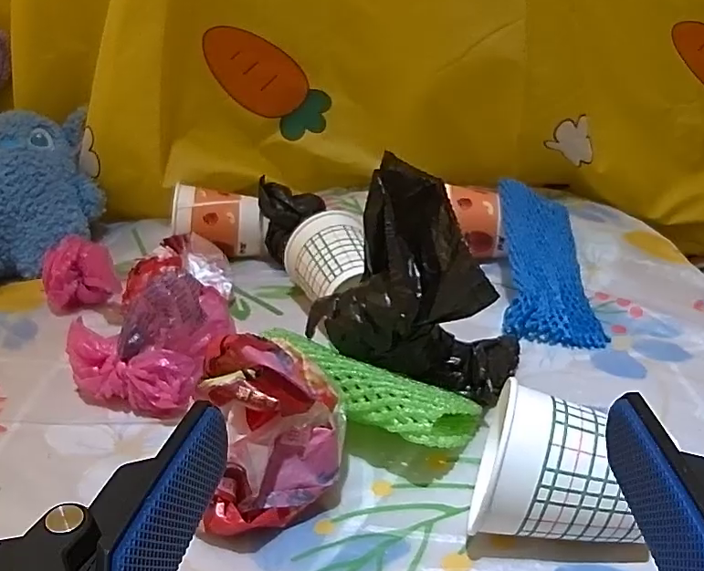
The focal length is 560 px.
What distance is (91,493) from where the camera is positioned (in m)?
0.246

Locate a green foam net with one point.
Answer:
(397,398)

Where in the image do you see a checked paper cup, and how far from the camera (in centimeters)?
(548,475), 19.1 centimeters

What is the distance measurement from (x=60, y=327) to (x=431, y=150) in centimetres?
41.0

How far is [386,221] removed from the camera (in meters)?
0.267

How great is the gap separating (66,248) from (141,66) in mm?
186

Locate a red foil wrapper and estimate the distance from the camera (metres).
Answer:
(269, 439), 0.224 metres

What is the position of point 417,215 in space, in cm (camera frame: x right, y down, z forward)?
(3.2, -3.4, 26.7)

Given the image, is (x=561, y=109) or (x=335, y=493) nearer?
(x=335, y=493)

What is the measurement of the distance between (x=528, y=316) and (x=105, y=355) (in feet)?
0.907

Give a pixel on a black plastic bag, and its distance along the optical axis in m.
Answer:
(415,275), 0.266 m

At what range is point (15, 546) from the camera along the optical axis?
0.069 meters

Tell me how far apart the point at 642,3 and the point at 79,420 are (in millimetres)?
697

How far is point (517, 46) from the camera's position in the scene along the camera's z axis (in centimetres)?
48.0

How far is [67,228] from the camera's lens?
1.545 ft

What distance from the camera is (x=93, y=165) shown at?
529 mm

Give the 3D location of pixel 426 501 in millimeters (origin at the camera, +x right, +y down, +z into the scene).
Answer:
(33, 101, 245)

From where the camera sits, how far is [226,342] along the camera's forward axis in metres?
0.226

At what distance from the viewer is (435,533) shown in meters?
0.227

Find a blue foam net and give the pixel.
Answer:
(548, 275)

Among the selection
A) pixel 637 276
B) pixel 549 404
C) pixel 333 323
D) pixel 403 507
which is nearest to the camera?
pixel 549 404

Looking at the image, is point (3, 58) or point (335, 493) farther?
point (3, 58)
